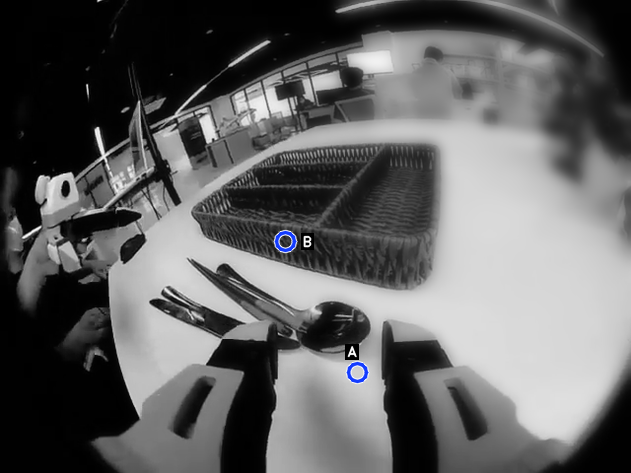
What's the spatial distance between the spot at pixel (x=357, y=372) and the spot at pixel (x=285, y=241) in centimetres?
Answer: Around 13.2 cm.
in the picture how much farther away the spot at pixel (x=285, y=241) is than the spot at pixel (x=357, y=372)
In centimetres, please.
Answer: Around 8.2 cm.
